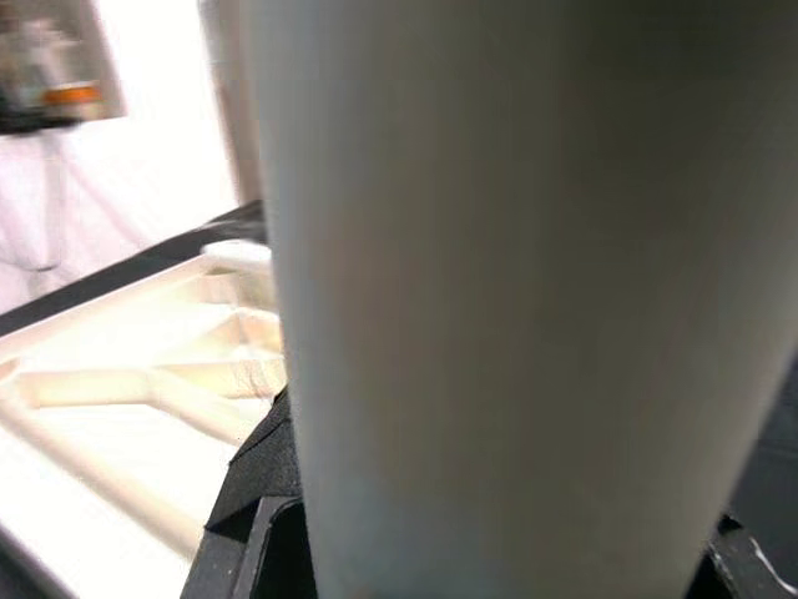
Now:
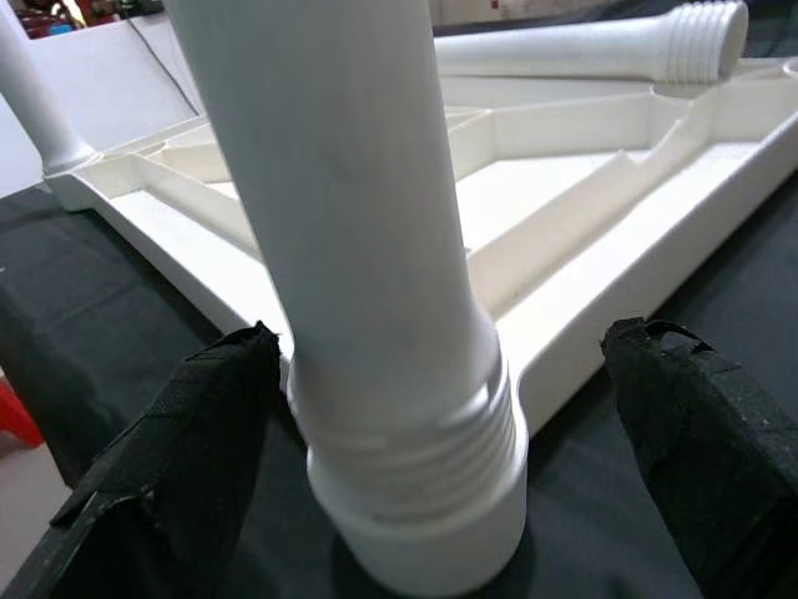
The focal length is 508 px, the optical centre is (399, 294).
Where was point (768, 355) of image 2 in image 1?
out of view
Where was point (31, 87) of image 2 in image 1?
out of view
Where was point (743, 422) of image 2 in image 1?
on the gripper
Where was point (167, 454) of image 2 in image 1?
on the gripper
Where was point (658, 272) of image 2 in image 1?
out of view
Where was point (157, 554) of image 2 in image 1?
on the gripper
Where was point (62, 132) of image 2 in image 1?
out of view
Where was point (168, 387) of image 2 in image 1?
on the gripper
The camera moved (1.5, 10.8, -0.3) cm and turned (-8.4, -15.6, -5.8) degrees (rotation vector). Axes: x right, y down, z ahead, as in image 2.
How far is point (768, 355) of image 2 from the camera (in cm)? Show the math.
Match in image 1: out of view, so can't triangulate
Estimated depth: about 15.5 cm
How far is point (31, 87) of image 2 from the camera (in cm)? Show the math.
Match in image 1: out of view, so can't triangulate
Estimated depth: about 43.1 cm
